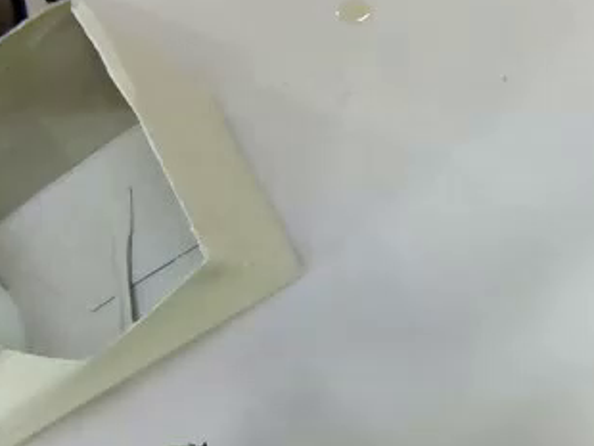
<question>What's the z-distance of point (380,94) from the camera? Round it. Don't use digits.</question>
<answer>Ten inches.</answer>
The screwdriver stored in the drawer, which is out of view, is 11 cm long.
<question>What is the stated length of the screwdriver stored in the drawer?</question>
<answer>11 cm</answer>
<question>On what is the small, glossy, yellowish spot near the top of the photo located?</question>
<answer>On the pale, flat surface</answer>
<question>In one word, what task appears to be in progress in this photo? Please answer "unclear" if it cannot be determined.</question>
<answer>Unclear</answer>
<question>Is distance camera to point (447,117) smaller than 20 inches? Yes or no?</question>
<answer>Yes.</answer>
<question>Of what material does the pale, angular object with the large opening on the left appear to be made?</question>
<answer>It appears to be made of thin cardboard or stiff paper.</answer>
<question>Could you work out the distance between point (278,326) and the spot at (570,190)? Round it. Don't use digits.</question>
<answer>Four inches.</answer>
